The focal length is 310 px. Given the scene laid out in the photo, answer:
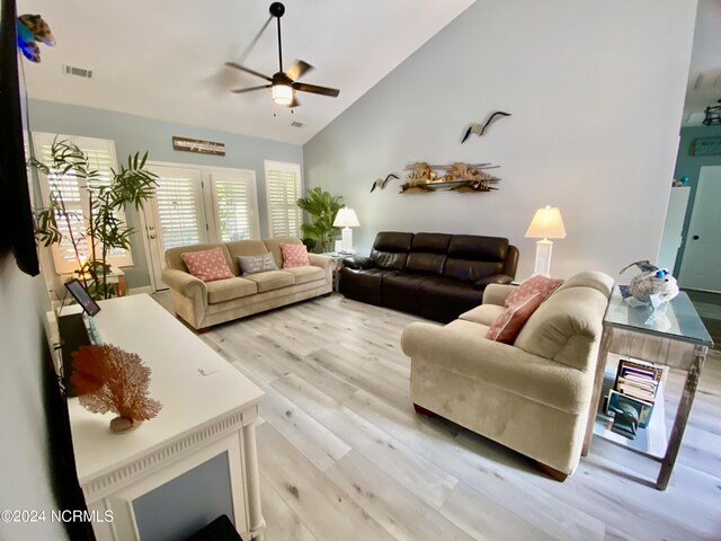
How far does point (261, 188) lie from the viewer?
5.69 metres

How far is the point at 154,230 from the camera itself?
4.57 m

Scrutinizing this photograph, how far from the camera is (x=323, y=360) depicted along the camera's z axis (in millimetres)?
2664

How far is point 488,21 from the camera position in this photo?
3.64m

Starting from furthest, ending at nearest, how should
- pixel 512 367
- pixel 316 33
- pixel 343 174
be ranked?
pixel 343 174, pixel 316 33, pixel 512 367

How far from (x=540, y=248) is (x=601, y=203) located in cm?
82

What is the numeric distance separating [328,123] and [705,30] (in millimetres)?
4704

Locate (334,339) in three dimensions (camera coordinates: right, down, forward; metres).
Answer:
(-0.27, 0.69, 3.06)

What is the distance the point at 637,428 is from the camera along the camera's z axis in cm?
168

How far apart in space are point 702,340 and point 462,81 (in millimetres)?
3788

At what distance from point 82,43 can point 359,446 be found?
436 centimetres

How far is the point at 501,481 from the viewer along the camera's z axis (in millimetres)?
1517

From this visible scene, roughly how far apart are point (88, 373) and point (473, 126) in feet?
14.1

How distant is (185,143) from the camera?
15.3 feet

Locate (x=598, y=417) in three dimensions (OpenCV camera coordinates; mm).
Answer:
(1429, 882, 1830)

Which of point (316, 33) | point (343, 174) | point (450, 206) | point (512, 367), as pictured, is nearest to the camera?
point (512, 367)

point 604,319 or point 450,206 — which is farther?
point 450,206

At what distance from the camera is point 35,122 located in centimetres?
356

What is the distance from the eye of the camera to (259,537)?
1176 mm

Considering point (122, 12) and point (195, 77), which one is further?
point (195, 77)

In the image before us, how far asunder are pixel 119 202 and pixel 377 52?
11.9 ft

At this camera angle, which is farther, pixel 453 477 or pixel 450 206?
pixel 450 206

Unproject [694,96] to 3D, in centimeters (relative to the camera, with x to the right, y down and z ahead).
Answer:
(424, -221, 388)
